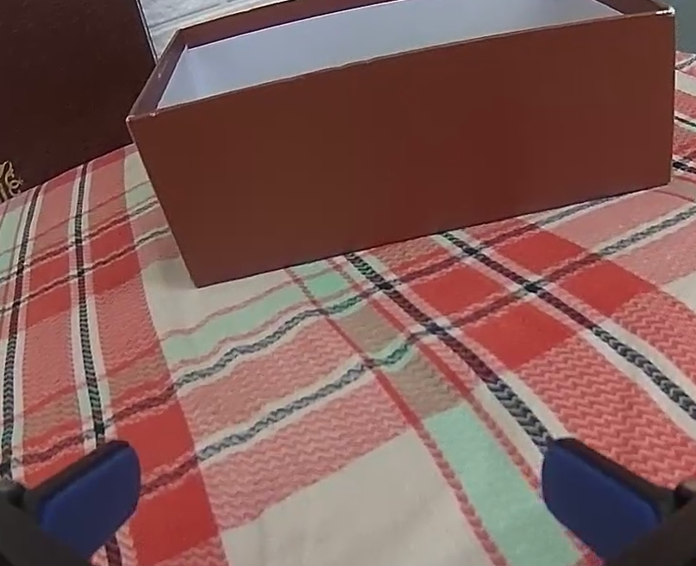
the spot at pixel (191, 120) observed depth	295 mm.
depth at the spot at pixel (208, 253)	338 mm.
the spot at pixel (12, 312) camera distance	379 mm.
the spot at pixel (124, 142) depth estimate	595 mm.
